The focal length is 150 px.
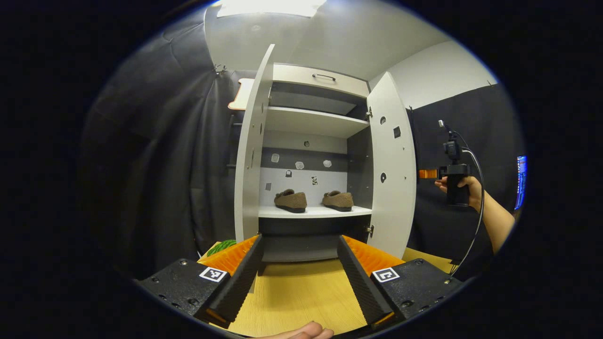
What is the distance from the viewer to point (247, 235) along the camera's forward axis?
0.257m

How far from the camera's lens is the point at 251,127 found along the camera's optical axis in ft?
0.900

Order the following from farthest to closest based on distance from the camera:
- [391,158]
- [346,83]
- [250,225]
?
[346,83]
[391,158]
[250,225]

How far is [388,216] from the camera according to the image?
1.409ft

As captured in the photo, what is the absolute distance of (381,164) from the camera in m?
0.508

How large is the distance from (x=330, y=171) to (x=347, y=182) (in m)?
0.123

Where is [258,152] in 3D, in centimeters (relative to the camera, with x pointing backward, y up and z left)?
(-42.7, 6.3, 12.5)

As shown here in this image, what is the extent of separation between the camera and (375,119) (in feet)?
1.785

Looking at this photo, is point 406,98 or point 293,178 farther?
point 406,98

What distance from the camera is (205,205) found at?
2.300 ft

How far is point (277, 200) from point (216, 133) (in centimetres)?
58.3

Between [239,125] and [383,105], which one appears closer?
[383,105]

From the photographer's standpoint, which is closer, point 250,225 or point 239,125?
point 250,225

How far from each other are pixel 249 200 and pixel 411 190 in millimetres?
425

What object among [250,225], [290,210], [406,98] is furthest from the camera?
[406,98]

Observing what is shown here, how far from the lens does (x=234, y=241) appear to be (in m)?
0.569

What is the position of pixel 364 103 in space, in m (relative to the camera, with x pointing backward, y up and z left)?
(-0.630, 0.382, -0.315)

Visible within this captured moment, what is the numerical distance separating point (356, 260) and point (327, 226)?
2.431ft

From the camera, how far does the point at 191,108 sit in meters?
0.602

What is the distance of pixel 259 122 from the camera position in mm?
382

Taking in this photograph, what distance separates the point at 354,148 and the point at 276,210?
0.524 meters

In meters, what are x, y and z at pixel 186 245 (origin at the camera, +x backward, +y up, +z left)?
(-0.519, -0.438, 0.599)

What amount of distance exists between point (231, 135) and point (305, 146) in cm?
44.2
